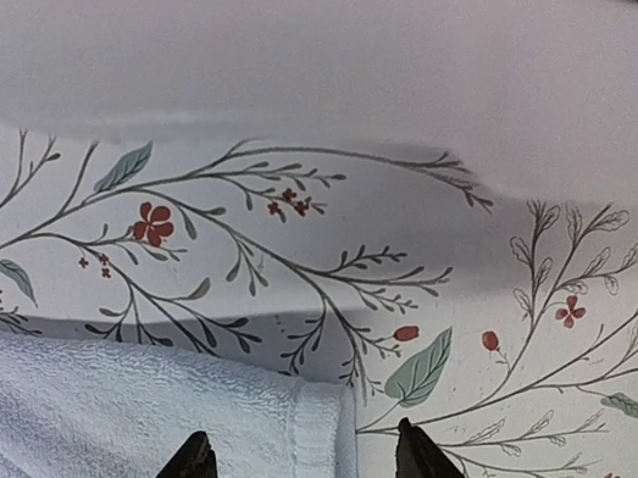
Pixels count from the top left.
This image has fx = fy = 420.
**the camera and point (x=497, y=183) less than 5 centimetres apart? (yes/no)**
no

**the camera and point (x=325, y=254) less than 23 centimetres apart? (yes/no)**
yes

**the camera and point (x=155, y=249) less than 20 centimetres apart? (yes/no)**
yes

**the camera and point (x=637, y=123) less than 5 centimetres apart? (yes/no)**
no

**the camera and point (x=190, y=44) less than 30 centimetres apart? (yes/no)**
yes

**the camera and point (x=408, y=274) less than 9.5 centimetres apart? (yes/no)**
no

